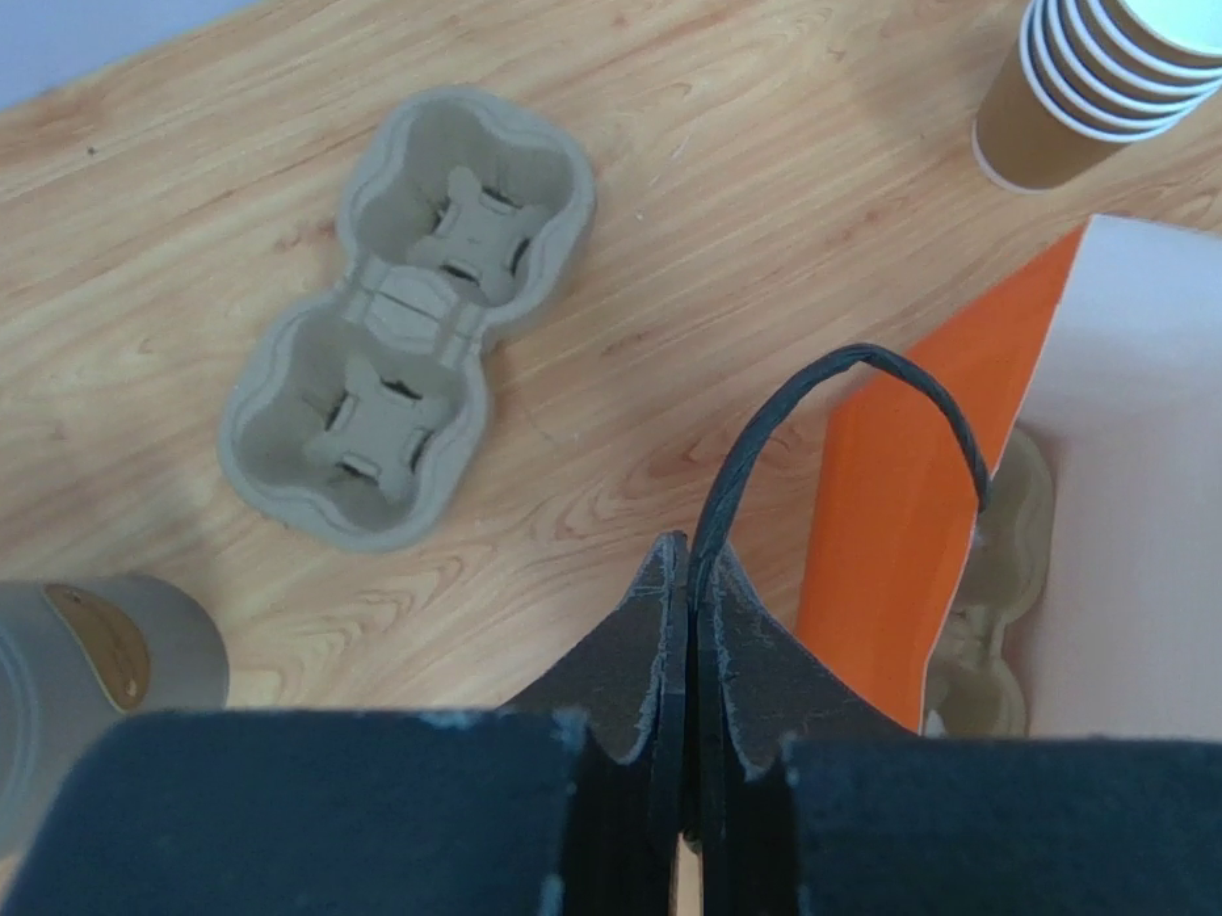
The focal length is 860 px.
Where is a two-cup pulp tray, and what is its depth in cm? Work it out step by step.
Pixel: (410, 316)
Opposite edges: (298, 529), (516, 106)
Apparent size = sqrt((516 - 298)**2 + (529 - 106)**2) = 476 px
Physical size ~ 21.3 cm
Distance from the camera = focal length * physical size / apparent size = 860 * 21.3 / 476 = 38.5 cm
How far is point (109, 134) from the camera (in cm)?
44.0
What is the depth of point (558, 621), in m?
0.427
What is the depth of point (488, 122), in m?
0.393
